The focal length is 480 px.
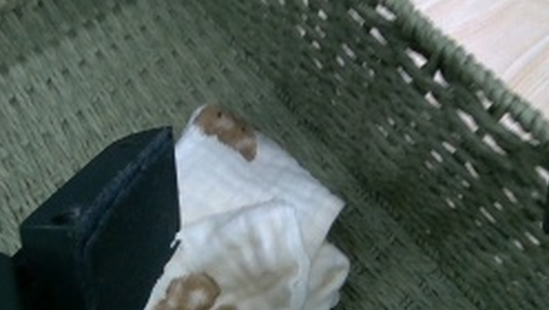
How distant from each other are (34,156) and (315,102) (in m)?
0.147

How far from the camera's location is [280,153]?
0.221 meters

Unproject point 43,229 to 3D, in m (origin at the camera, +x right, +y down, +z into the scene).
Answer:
(-0.030, 0.009, 0.066)

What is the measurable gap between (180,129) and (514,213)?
0.169 m

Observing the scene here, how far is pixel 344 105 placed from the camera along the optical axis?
0.204 m

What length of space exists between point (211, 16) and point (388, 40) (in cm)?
15.0

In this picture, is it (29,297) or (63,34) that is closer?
(29,297)

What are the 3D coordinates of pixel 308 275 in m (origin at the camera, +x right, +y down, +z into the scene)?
(0.014, 0.046, 0.186)

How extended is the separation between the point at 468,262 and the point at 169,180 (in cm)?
15.0

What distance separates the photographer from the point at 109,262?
7.4 cm

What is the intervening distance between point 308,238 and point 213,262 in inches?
1.52

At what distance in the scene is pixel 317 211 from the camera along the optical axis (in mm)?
203

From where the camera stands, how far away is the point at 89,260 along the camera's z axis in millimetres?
69

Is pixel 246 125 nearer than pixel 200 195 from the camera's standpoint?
No

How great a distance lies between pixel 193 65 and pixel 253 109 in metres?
0.044

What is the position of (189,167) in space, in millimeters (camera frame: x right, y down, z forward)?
(-35, 5, 208)

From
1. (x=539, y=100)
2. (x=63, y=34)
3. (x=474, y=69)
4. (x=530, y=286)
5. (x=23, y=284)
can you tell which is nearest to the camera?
(x=23, y=284)

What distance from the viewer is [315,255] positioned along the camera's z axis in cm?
19.8

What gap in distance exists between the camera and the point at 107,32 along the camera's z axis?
285 mm

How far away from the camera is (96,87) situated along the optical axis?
10.66 inches

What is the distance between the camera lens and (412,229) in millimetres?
223

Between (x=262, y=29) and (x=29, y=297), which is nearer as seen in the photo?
(x=29, y=297)

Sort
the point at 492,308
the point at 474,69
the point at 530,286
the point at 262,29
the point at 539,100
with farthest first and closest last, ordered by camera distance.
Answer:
1. the point at 539,100
2. the point at 262,29
3. the point at 492,308
4. the point at 530,286
5. the point at 474,69
